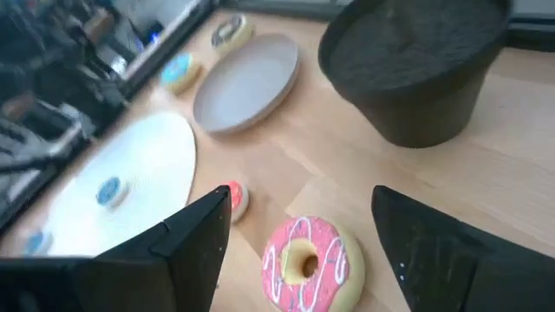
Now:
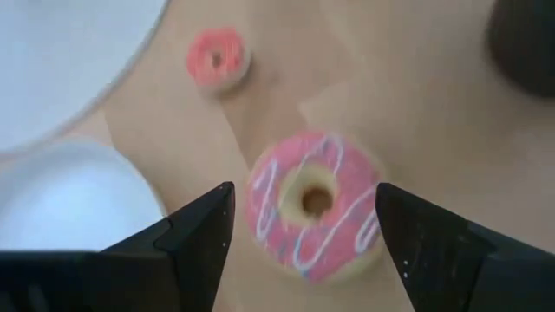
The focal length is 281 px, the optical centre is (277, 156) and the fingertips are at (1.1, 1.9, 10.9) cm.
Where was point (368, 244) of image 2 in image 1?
[344, 275]
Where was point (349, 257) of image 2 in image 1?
[335, 290]
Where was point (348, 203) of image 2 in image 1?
[324, 253]
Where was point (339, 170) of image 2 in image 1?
[311, 235]
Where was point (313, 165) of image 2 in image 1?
[296, 239]
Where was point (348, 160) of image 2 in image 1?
[315, 227]
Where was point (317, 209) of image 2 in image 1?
[314, 271]
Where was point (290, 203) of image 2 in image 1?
[291, 271]
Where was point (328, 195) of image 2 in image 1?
[314, 258]
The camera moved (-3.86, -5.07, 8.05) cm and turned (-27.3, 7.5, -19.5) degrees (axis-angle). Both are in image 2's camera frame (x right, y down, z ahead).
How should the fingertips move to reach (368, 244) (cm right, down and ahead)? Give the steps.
Same point in image 1: (344, 275)
Lens distortion: small
With the camera's turn undone = (344, 275) rotated by (27.3, -7.5, 19.5) degrees = (285, 144)
Disparity in y = 144 - 244 = -100 px
Pixels from centre = 144 - 156 = -12 px
Depth = (focal length * move down - pixels from centre * move ahead) / disparity = (281 * (-5.07) - (-12) * 8.05) / (-100) = (-1424.67 - (-96.6)) / (-100) = -1328.07 / (-100) = 13.3 cm
Right of the camera = (x - centre x) * depth / focal length = (368 - 277) * 13.3 / 281 = 4.3 cm
Down from the camera = (y - centre y) * depth / focal length = (244 - 156) * 13.3 / 281 = 4.2 cm
From the fingertips = (right, down, depth) - fingertips = (4.3, 4.2, 13.3) - (1.1, 1.9, 10.9) = (3.2, 2.3, 2.4) cm
Would closing now pinch that exact spot? no
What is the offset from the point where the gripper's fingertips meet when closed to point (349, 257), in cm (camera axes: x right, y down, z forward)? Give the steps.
Same point in image 1: (335, 290)
Lens distortion: small
With the camera's turn undone = (335, 290) rotated by (27.3, -7.5, 19.5) degrees = (272, 153)
Disparity in y = 153 - 257 = -104 px
Pixels from centre = 153 - 156 = -3 px
Depth = (focal length * move down - pixels from centre * move ahead) / disparity = (281 * (-5.07) - (-3) * 8.05) / (-104) = (-1424.67 - (-24.15)) / (-104) = -1400.52 / (-104) = 13.5 cm
Right of the camera = (x - centre x) * depth / focal length = (349 - 277) * 13.5 / 281 = 3.5 cm
Down from the camera = (y - centre y) * depth / focal length = (257 - 156) * 13.5 / 281 = 4.9 cm
From the fingertips = (right, down, depth) - fingertips = (3.5, 4.9, 13.5) - (1.1, 1.9, 10.9) = (2.4, 3.0, 2.6) cm
Would closing now pinch that exact spot? no
